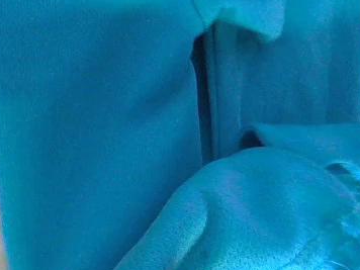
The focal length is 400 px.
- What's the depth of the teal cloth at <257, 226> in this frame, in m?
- About 0.101 meters.
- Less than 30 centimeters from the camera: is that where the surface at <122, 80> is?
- Yep.
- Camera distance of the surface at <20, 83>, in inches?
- It's 5.7 inches away.
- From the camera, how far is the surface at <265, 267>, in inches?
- Approximately 4.0 inches.
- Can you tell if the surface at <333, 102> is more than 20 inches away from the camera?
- Nope.
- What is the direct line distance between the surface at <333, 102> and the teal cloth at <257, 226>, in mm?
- roughly 162 millimeters
